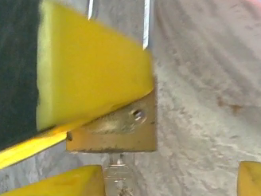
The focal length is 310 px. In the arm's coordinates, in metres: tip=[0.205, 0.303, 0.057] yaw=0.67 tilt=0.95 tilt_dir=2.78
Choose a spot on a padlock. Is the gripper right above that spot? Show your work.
Padlock: at (116, 128)
Spot straight below the gripper: (233, 174)
Offset right in the picture ≈ -0.016 m
Offset up in the picture ≈ 0.015 m
Picture right, in the arm's axes = (cos(yaw), sin(yaw)) = (cos(0.67), sin(0.67)) = (0.784, 0.621)
Picture up, in the arm's axes = (-sin(yaw), cos(yaw)) = (-0.621, 0.784)
Move = offset right × picture right + offset up × picture up = -0.016 × (0.784, 0.621) + 0.015 × (-0.621, 0.784) = (-0.022, 0.002) m
Target = tip + move = (0.205, 0.303) + (-0.022, 0.002) = (0.183, 0.305) m
Distance to move = √((-0.022)² + 0.002²) = 0.022 m
Lined up (within 0.02 m)? 0.022 ≥ 0.02, so no
